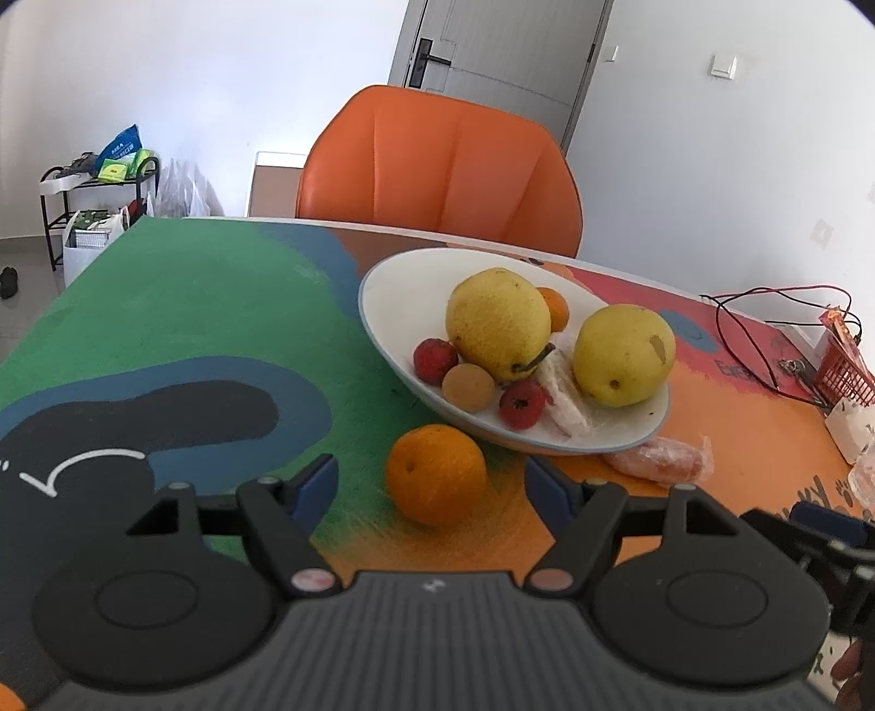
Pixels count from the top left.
width (the round orange @ (436,467)) = 40 millimeters
nearer to lens (the round orange @ (436,467) / the white bowl) = the round orange
